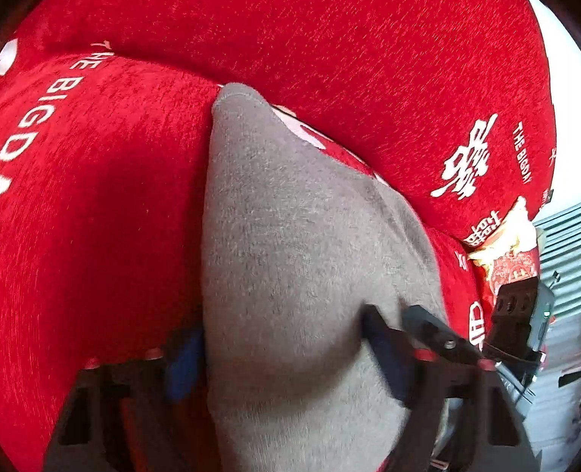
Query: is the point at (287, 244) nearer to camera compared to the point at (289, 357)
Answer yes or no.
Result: No.
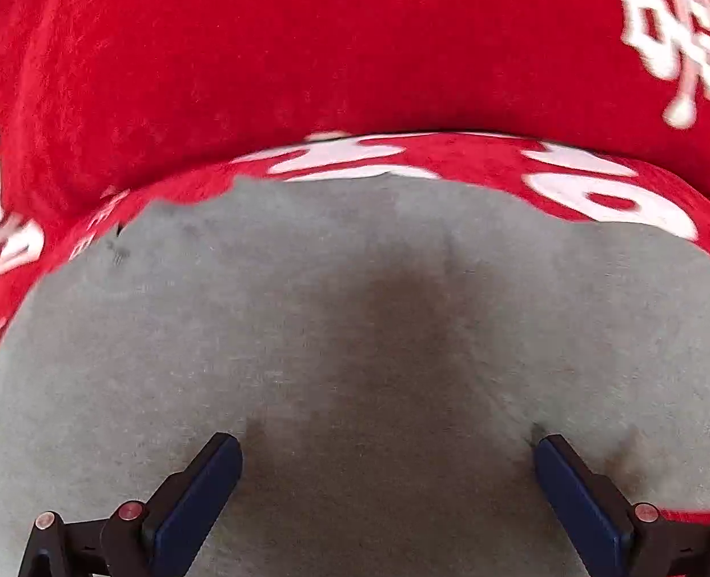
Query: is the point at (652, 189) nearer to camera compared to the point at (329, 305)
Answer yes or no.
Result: No.
